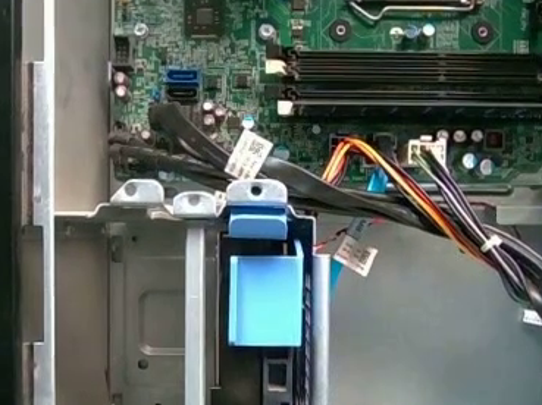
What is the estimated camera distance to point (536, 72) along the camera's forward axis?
0.305 m

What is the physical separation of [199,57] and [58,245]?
0.430 feet

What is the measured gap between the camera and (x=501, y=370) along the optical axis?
326mm

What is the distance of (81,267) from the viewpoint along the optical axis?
0.861ft

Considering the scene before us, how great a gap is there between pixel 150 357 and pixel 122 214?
6.25 inches

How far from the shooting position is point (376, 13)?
0.312 metres

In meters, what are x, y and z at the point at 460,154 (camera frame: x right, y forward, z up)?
(0.099, 0.309, 0.025)

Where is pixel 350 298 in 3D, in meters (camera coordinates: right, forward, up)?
(0.045, 0.326, -0.054)

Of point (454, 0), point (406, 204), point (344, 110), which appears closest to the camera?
point (406, 204)

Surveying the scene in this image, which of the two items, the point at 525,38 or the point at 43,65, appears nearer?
the point at 43,65

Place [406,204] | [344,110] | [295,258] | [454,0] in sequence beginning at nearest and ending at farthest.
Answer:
[295,258] → [406,204] → [344,110] → [454,0]

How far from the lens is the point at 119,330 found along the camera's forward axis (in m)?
0.314

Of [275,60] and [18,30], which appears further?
[275,60]

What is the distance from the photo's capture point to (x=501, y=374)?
326 mm

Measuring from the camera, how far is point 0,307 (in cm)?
14.6

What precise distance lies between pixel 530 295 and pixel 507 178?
0.278ft

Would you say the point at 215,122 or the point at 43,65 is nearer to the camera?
the point at 43,65

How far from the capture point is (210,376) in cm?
17.1

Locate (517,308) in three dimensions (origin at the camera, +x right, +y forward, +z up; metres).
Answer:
(0.139, 0.327, -0.060)

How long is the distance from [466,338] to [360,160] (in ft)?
0.391

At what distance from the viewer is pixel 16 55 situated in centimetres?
15.1

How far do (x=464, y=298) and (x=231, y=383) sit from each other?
0.199m

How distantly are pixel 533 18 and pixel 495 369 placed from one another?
19.2cm
